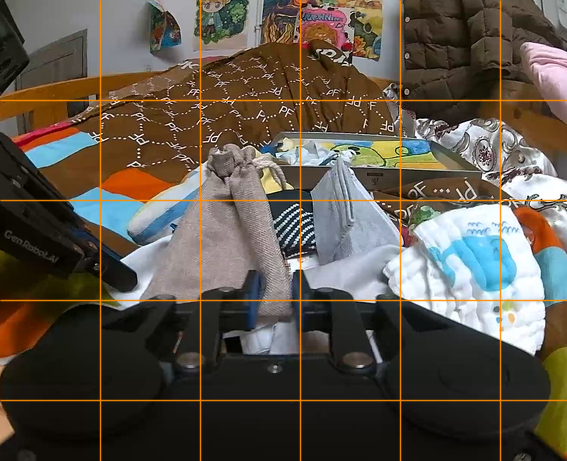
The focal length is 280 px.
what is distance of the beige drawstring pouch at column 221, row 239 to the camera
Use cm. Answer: 16.2
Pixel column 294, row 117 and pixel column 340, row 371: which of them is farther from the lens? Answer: pixel column 294, row 117
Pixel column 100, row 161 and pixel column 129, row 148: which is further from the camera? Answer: pixel column 129, row 148
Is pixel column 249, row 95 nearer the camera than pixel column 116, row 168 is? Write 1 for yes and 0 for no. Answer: 0
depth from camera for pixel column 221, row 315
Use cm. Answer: 9.0
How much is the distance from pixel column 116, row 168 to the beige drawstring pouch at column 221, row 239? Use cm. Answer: 29.8
